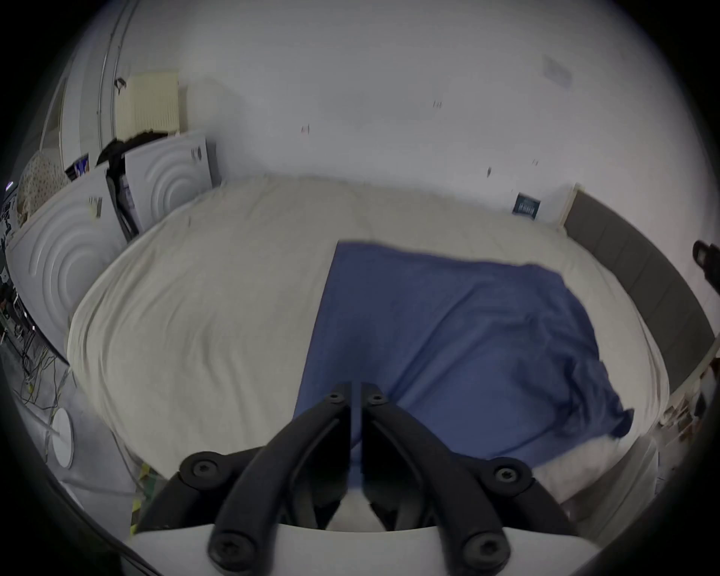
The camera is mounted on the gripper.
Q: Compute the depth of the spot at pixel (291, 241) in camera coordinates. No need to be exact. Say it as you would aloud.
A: forty-six centimetres
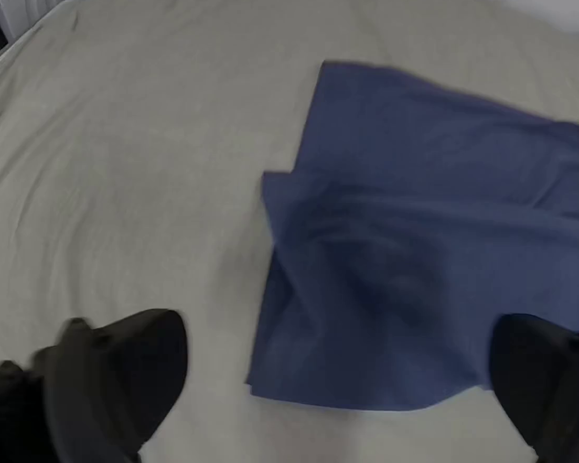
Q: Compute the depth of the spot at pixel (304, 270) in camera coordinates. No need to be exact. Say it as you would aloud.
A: twenty-one centimetres
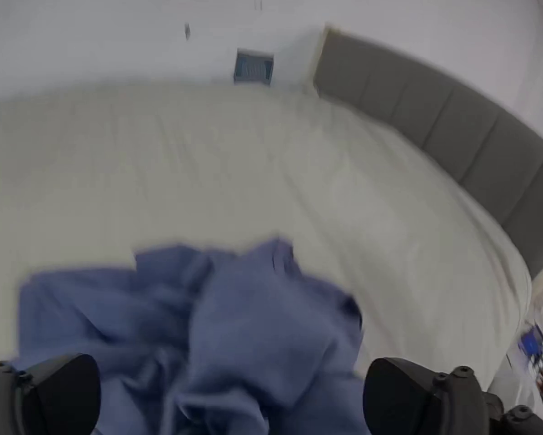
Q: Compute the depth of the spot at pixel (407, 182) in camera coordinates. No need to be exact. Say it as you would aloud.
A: fifty-nine centimetres
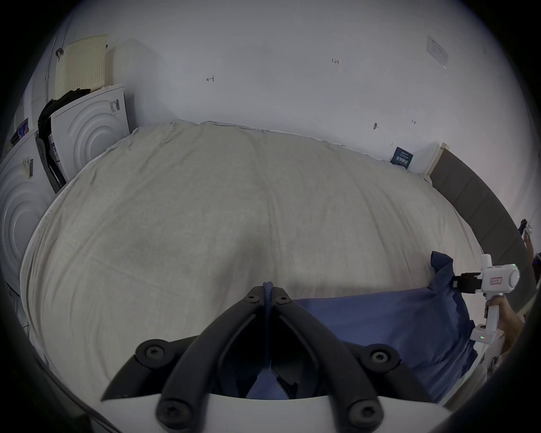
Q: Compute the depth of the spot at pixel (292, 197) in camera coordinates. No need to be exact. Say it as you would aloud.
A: thirty-five centimetres
